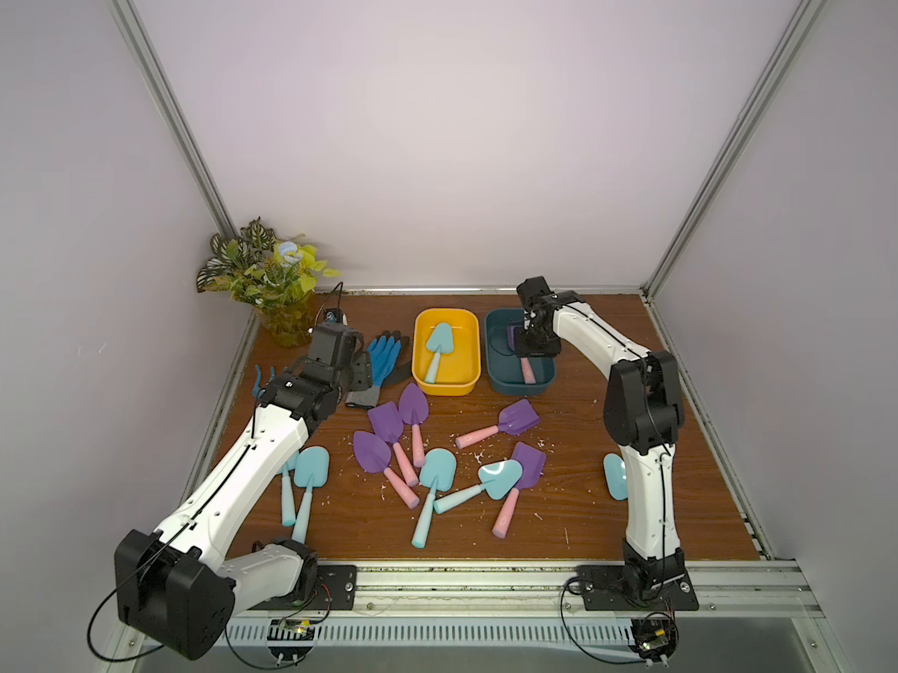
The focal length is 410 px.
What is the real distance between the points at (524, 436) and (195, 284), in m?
0.83
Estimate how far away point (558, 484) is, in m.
0.87
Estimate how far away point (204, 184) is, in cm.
96.4
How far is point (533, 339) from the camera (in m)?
0.87
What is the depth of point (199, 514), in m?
0.42
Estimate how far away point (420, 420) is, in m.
0.96
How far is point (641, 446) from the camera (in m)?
0.59
